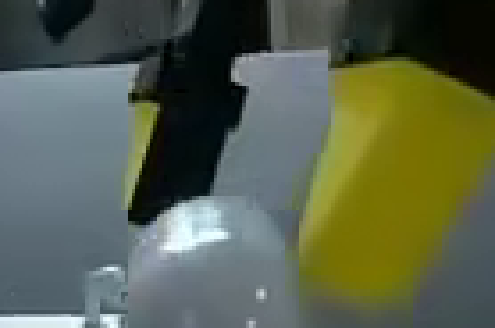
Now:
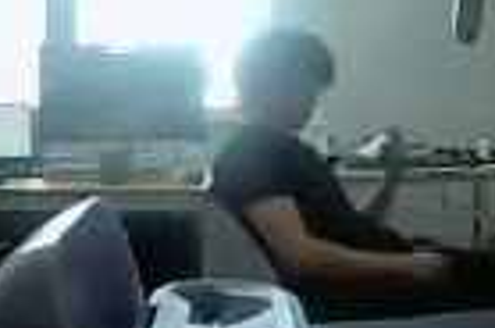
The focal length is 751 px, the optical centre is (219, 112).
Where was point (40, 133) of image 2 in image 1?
out of view
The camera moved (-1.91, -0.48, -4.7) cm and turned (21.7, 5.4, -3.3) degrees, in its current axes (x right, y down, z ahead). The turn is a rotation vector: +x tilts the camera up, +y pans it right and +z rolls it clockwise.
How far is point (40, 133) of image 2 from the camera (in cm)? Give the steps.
Match in image 1: out of view, so can't triangulate
Depth by eye: about 233.6 cm
